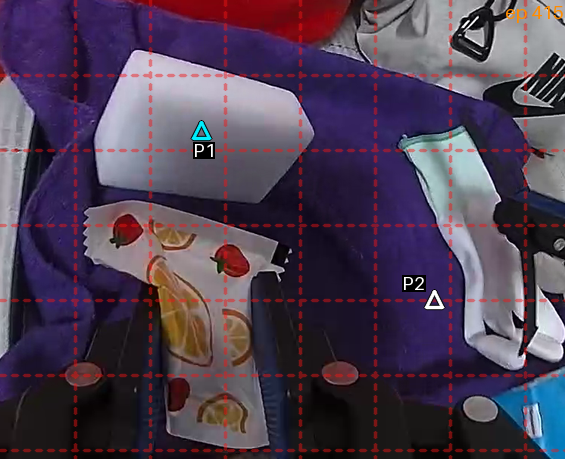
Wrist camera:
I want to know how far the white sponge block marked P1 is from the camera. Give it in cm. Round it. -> 18 cm.
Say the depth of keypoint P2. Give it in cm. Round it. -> I'd estimate 27 cm.
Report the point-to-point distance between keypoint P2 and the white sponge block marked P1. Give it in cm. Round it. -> Just about 18 cm.
